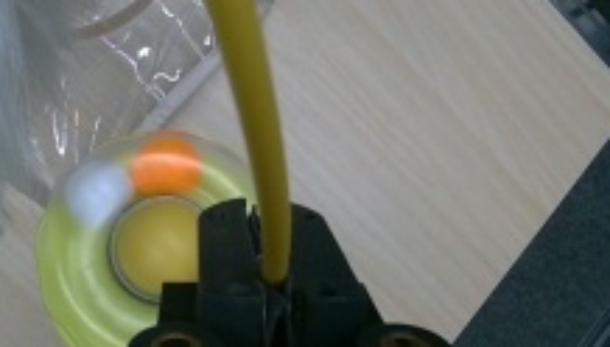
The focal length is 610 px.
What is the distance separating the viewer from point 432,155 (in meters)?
0.451

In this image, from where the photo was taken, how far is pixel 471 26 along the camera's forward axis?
47.3 centimetres

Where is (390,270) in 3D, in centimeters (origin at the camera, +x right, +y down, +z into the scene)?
(5.7, 6.7, 43.0)

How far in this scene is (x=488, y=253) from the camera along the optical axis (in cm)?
46.0

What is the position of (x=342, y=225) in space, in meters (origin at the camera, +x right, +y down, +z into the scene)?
(0.024, 0.036, 0.421)

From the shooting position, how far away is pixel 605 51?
4.304 ft

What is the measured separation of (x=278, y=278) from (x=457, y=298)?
382 millimetres

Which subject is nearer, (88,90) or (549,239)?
(88,90)

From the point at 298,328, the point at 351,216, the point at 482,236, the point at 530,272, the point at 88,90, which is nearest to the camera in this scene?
the point at 298,328

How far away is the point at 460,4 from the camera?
1.546 feet

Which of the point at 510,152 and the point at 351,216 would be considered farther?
the point at 510,152

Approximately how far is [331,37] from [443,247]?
0.166m

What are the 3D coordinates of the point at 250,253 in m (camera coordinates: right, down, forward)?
(-0.008, 0.012, 0.092)

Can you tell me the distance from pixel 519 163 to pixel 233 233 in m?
0.409

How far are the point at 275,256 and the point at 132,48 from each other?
0.323 metres

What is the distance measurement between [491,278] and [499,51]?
0.165 meters

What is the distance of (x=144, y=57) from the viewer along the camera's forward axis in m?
0.379

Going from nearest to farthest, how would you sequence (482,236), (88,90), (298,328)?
(298,328)
(88,90)
(482,236)

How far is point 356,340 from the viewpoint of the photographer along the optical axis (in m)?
0.074

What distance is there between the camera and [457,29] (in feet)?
1.535

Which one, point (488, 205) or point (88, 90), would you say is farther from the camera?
point (488, 205)

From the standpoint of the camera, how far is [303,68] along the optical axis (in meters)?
0.422

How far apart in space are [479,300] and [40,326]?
302 millimetres
